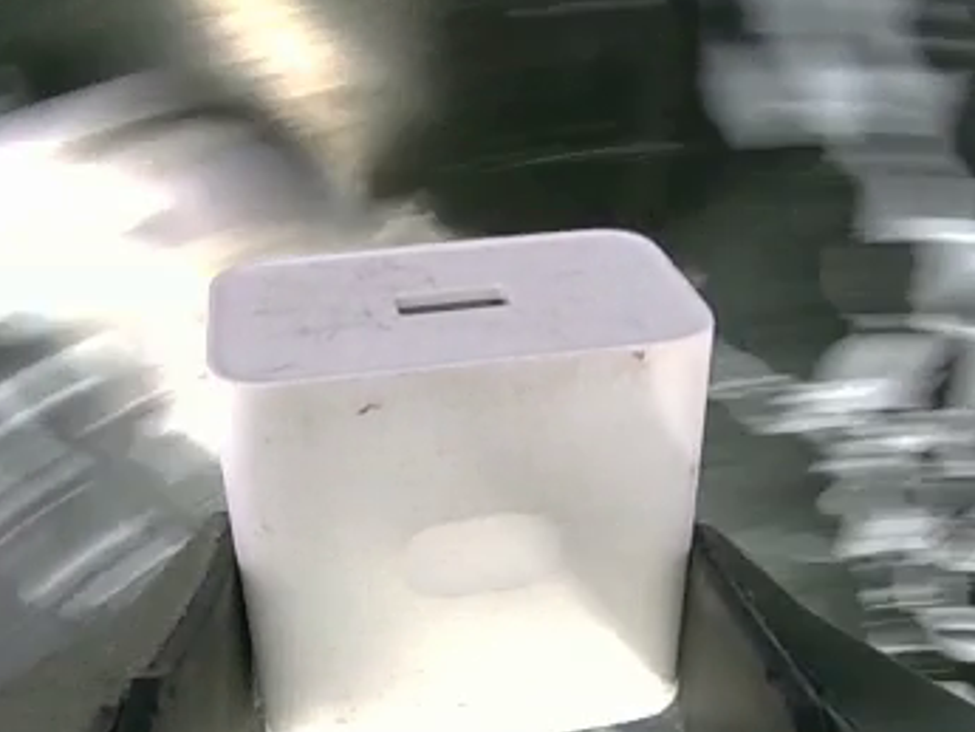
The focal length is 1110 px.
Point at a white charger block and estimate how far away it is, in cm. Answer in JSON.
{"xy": [453, 447], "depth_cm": 11.3}
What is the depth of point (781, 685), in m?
0.09
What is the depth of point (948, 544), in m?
0.21
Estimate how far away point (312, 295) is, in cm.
12.3
